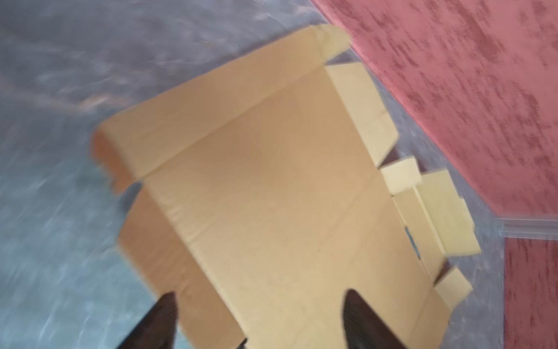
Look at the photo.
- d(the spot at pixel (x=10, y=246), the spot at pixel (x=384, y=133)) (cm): 44
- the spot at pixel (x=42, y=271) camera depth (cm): 15
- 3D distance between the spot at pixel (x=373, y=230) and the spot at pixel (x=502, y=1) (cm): 29
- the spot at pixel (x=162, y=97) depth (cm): 20
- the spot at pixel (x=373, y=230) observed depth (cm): 36
